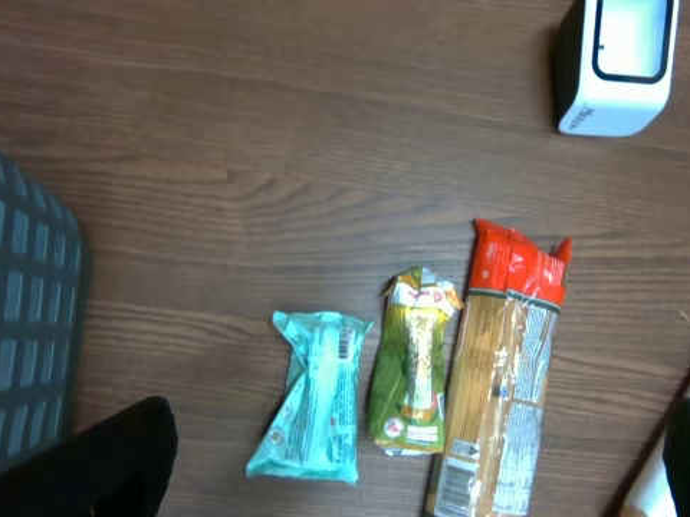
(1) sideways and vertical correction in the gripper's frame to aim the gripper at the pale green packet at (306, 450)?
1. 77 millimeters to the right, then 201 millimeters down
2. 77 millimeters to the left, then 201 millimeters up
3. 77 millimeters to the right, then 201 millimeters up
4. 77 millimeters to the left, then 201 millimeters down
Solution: 4. 77 millimeters to the left, then 201 millimeters down
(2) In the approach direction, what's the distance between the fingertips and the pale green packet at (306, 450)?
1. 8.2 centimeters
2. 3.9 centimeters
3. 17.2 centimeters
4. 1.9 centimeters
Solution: 3. 17.2 centimeters
